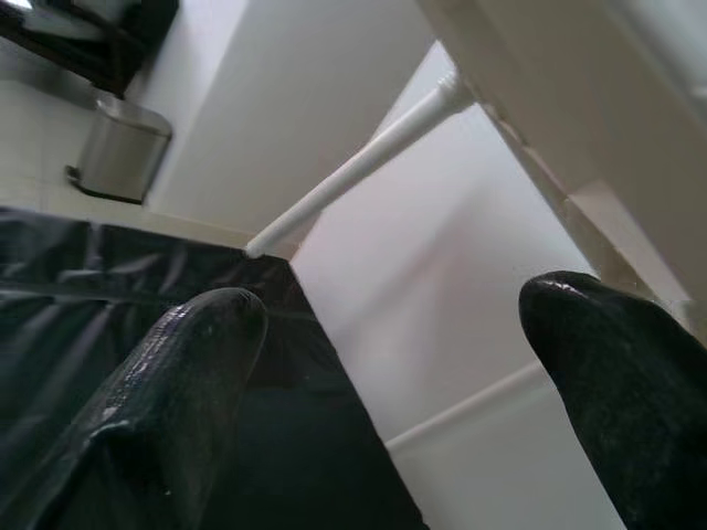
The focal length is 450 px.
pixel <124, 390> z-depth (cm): 6.2
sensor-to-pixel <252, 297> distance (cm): 10.1
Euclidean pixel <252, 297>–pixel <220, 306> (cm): 1.7
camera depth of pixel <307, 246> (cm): 82.4
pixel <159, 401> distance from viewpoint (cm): 6.1
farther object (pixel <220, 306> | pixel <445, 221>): pixel <445, 221>
